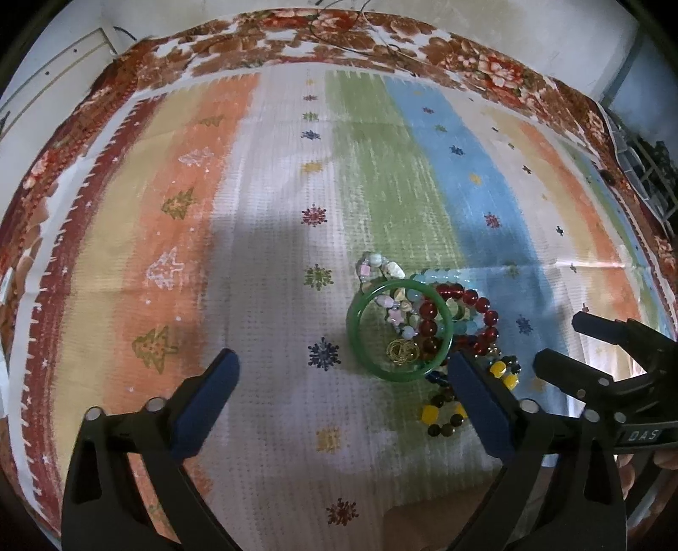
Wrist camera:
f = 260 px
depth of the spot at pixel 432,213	23.9cm
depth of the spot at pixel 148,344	15.3cm
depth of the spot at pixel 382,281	20.1cm
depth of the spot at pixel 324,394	16.1cm
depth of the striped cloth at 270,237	20.5cm
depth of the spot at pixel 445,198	25.1cm
